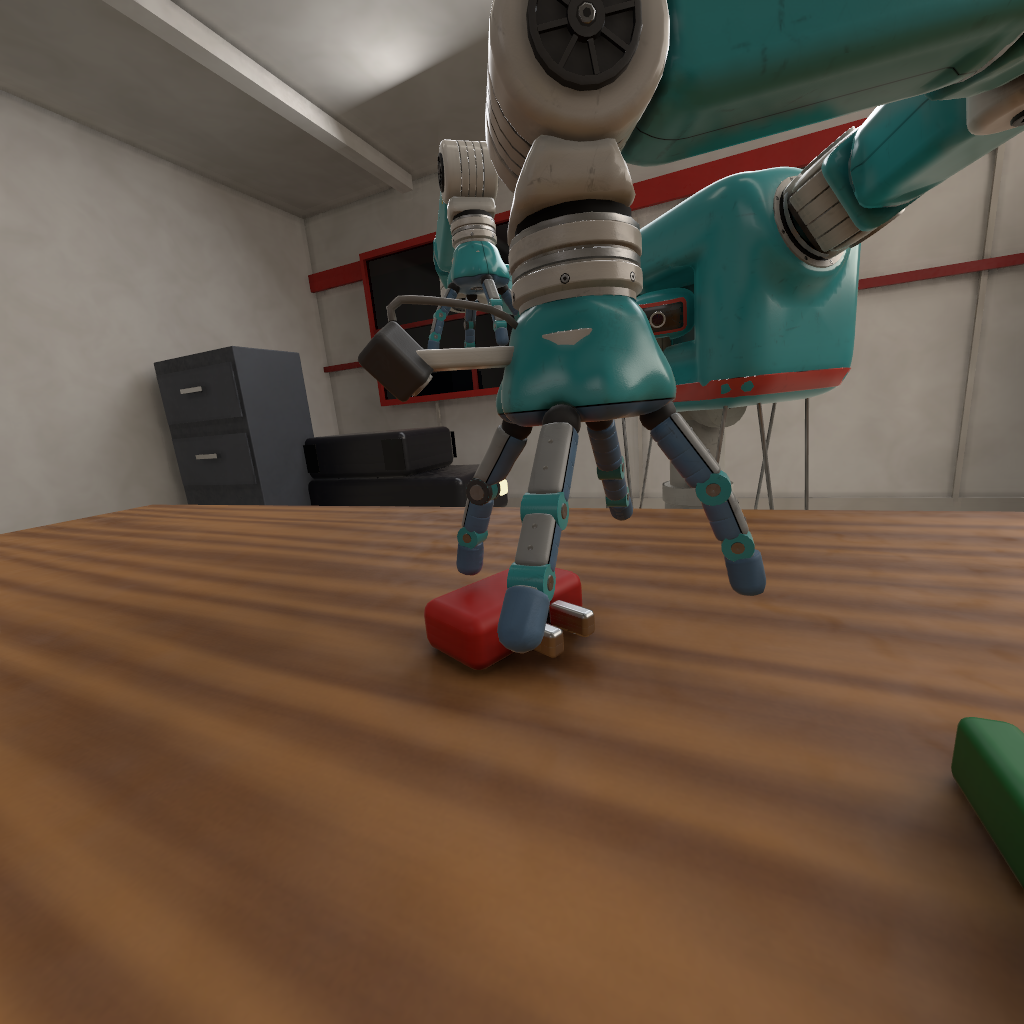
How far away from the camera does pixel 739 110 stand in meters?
0.189

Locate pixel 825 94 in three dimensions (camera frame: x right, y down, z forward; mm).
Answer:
(137, -183, 196)

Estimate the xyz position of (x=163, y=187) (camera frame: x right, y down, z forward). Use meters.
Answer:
(-2.745, -2.556, 3.528)

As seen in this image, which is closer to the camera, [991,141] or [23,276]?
[991,141]

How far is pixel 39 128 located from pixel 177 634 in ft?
15.035

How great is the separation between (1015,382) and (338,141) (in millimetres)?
4888

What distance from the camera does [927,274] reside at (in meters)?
2.860

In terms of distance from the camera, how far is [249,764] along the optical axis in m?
0.180

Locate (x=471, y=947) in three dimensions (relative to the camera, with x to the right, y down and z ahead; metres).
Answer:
(-0.010, 0.108, 0.111)

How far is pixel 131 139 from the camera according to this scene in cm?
326.5

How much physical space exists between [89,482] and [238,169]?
2.808 meters

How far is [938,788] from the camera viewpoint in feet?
0.470

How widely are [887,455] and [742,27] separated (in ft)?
13.166

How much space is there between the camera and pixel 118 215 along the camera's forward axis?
3265 millimetres

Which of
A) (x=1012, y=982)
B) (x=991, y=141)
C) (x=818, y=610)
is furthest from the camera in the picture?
(x=991, y=141)

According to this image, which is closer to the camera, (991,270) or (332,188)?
(991,270)

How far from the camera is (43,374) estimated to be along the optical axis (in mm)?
2910

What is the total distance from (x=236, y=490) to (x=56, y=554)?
3.083 metres

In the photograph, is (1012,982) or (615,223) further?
(615,223)

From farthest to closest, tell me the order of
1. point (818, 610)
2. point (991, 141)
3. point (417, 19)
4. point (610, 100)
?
point (417, 19) → point (991, 141) → point (818, 610) → point (610, 100)

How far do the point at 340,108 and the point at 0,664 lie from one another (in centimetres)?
417.1

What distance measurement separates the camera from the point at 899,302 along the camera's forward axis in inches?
117.96

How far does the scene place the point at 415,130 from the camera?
3440 millimetres
